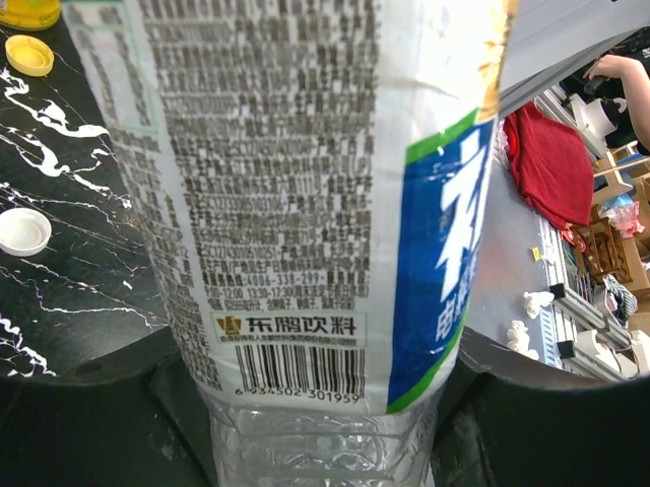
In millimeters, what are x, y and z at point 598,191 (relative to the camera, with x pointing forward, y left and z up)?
(3172, -2204, 454)

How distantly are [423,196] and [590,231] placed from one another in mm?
4074

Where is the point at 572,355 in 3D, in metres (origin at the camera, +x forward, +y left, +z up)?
(0.645, -0.405, -0.179)

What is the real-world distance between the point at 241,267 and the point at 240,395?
0.031 meters

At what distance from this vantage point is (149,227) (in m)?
0.062

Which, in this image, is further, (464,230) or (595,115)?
(595,115)

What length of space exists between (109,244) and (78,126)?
0.348 ft

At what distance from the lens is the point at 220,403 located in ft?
0.264

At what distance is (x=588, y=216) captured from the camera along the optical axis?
2.896 feet

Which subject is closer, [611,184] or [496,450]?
[496,450]

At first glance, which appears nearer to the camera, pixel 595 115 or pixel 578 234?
pixel 595 115

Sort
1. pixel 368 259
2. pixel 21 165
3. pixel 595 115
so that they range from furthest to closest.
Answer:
1. pixel 595 115
2. pixel 21 165
3. pixel 368 259

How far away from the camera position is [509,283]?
64.6cm

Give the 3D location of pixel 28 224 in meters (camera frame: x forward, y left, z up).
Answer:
(0.266, 0.202, 0.015)

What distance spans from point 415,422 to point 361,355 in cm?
2.6

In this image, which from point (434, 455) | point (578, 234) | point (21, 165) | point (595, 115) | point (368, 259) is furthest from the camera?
point (578, 234)

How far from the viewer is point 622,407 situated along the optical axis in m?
0.040

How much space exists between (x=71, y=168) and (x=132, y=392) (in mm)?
309

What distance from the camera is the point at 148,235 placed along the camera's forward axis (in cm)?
6.3

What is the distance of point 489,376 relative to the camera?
0.220 ft

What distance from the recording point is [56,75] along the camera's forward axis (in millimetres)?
330

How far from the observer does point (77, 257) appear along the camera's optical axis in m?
0.289

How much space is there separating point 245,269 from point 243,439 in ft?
0.145
